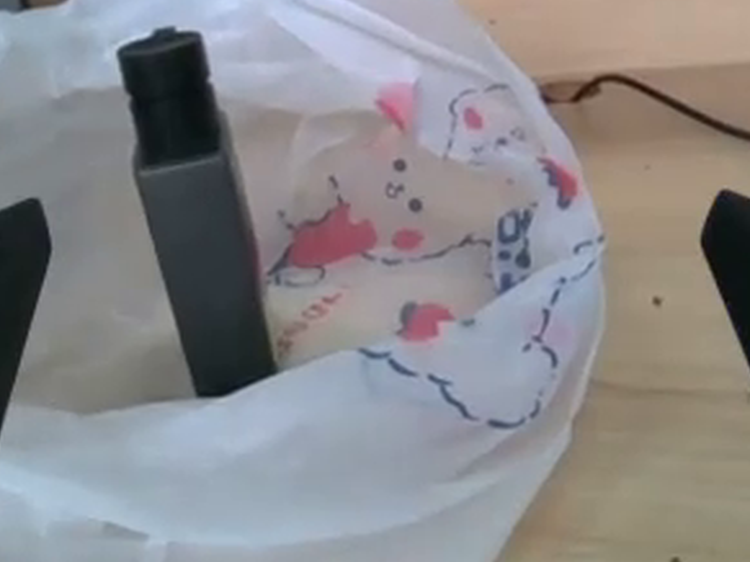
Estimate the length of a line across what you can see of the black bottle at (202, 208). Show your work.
True size ≈ 3.4 cm
Opposite edges: (148, 222), (244, 199)
Apparent size = √((244 - 148)² + (222 - 199)²) = 99 px
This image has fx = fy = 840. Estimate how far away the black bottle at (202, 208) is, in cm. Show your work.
Distance from the camera = focal length × true size / apparent size = 840 × 3.4 / 99 = 28.8 cm
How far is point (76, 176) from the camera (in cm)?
41.0
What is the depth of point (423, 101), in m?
0.40
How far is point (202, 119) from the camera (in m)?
0.30
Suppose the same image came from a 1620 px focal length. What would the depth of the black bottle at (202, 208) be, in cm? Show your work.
Distance from the camera = focal length × true size / apparent size = 1620 × 3.4 / 99 = 55.6 cm
